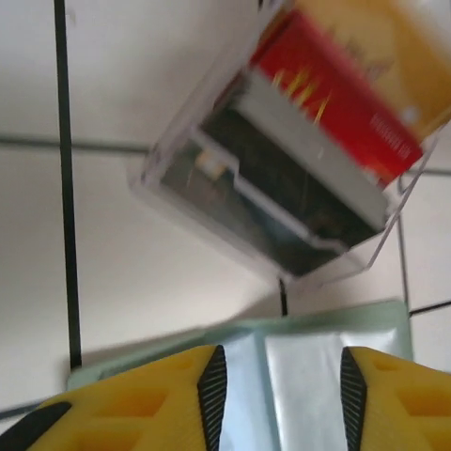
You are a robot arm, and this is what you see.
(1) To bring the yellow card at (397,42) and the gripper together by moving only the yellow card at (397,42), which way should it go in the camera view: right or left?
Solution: left
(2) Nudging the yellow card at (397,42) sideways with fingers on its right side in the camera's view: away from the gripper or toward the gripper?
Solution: toward the gripper
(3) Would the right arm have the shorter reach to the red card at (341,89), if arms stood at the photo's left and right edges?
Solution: yes
